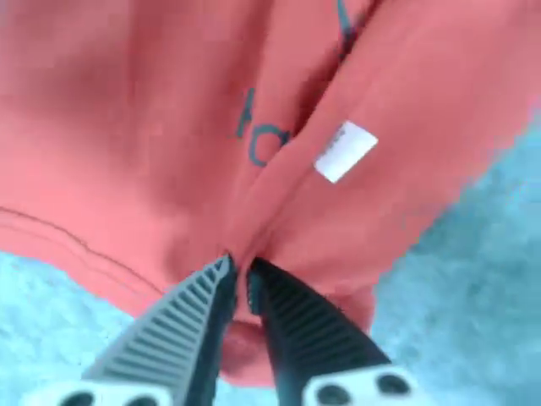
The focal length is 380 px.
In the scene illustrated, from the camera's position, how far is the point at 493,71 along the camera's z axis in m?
0.13

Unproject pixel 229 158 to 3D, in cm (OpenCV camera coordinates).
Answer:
(-1.3, -1.6, 14.8)

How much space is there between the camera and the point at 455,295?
0.582 ft

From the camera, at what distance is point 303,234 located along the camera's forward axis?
152 millimetres

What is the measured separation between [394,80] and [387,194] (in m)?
0.04

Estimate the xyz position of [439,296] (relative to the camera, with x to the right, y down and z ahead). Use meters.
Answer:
(0.081, 0.044, 0.178)

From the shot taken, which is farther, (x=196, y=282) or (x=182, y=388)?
(x=196, y=282)

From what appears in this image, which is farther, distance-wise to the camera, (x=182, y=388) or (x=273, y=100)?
(x=273, y=100)

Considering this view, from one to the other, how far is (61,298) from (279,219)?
0.11m

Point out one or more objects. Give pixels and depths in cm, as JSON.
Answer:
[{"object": "small white tag", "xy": [344, 150], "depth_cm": 14.4}]

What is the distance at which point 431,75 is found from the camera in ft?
0.44

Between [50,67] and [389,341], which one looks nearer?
[50,67]

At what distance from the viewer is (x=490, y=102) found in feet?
0.45

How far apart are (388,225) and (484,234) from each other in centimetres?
4.4

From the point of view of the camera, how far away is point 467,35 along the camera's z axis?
130mm

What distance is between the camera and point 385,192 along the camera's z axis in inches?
5.89

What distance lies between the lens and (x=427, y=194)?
0.15m

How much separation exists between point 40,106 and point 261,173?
0.08 m
